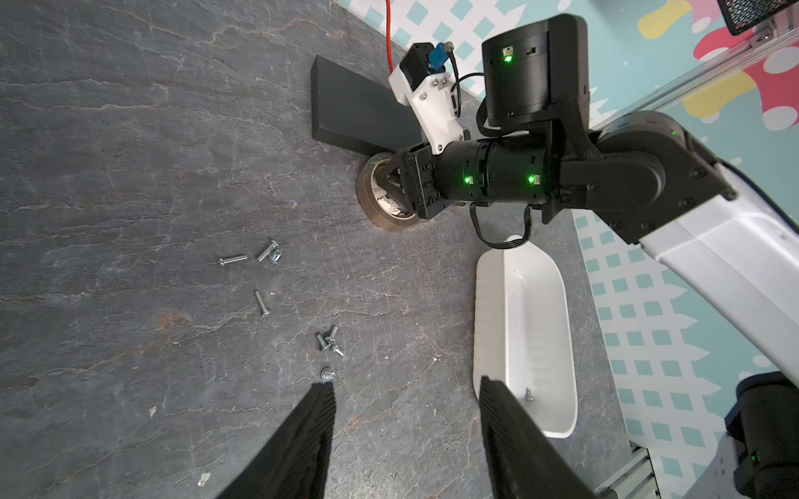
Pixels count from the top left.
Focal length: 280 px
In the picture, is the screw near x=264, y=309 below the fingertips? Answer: No.
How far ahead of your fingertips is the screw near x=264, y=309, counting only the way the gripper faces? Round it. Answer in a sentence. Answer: That'd be 14cm.
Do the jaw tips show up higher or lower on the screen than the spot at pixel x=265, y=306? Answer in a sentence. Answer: The jaw tips are lower in the picture.
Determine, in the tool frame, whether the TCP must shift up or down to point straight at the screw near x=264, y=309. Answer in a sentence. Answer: Shift down.
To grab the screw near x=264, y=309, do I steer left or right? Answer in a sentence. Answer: I'd say left.
